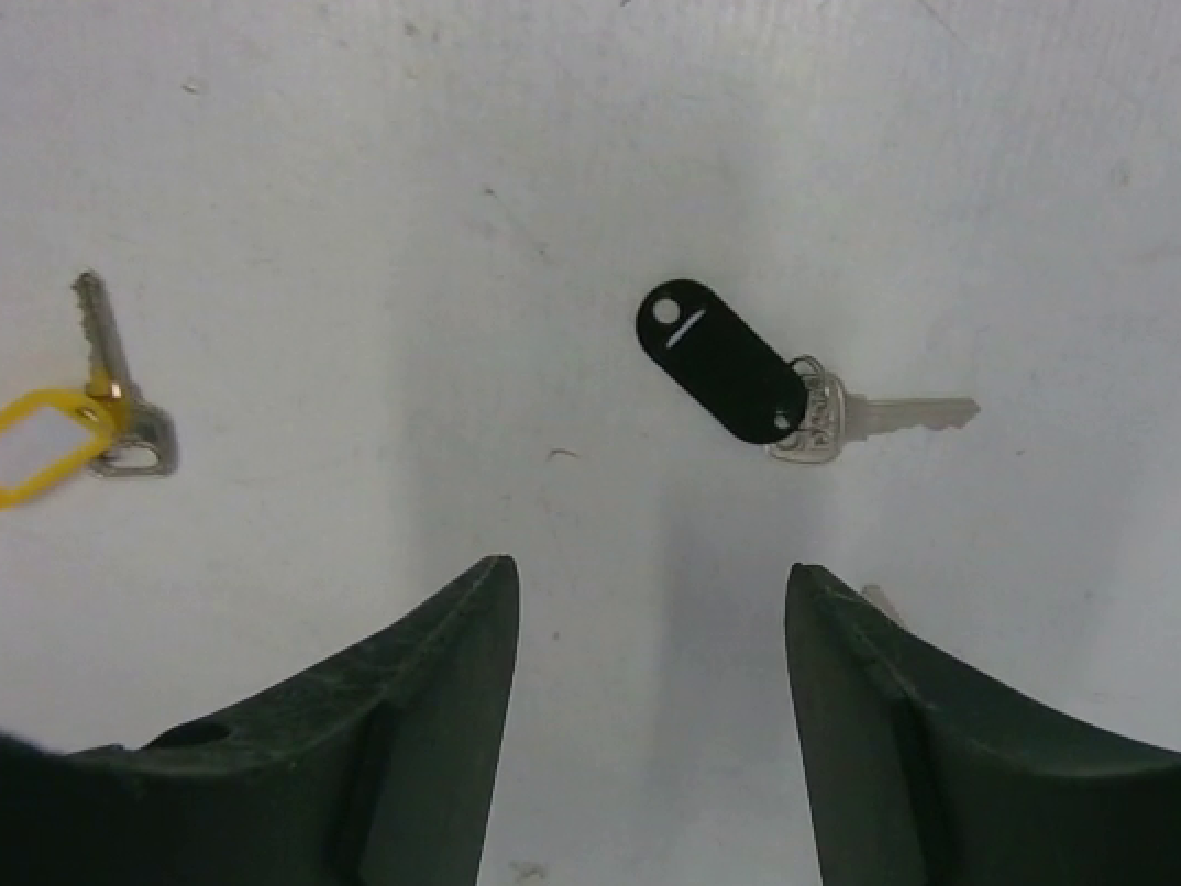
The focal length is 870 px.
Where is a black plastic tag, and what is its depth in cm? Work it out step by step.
Location: (693, 333)
Edge pixels: (649, 294), (793, 430)
Apparent size = √((793 − 649)² + (430 − 294)²) = 198 px
True size ≈ 4.9 cm
Distance from the camera = focal length × true size ÷ apparent size = 870 × 4.9 ÷ 198 = 21.5 cm
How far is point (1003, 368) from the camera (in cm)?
21.1
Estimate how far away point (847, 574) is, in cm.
23.5
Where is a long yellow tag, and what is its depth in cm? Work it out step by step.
Location: (51, 432)
Edge pixels: (6, 406), (54, 483)
Apparent size = √((54 − 6)² + (483 − 406)²) = 91 px
True size ≈ 2.2 cm
Distance from the camera = focal length × true size ÷ apparent size = 870 × 2.2 ÷ 91 = 21.0 cm
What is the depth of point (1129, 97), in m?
0.19
